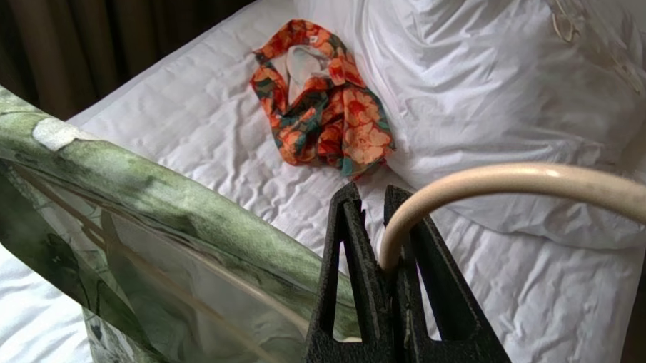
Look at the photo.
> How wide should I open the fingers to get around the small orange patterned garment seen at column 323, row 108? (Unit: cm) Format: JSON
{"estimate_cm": 22.1}
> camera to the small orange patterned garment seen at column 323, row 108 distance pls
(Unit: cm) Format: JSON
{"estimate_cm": 93.9}
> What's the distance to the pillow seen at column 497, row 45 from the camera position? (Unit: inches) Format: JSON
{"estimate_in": 33.6}
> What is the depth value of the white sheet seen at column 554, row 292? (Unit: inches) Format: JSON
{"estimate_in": 36.5}
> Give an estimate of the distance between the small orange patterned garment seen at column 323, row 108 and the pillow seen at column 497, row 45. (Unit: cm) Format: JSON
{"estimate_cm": 35.2}
